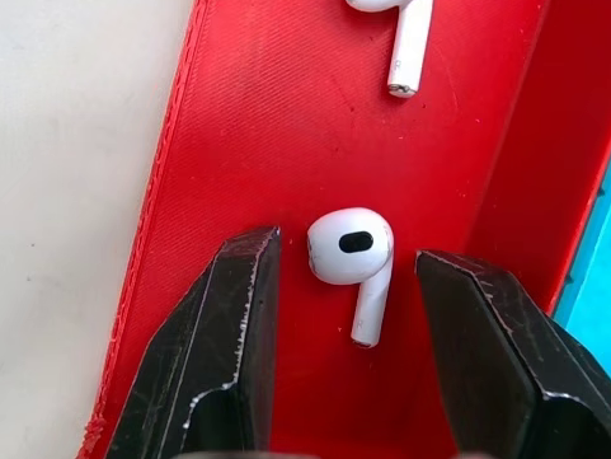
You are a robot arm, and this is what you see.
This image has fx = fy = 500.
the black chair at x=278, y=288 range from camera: can't see any black chair
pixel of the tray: x=282, y=116
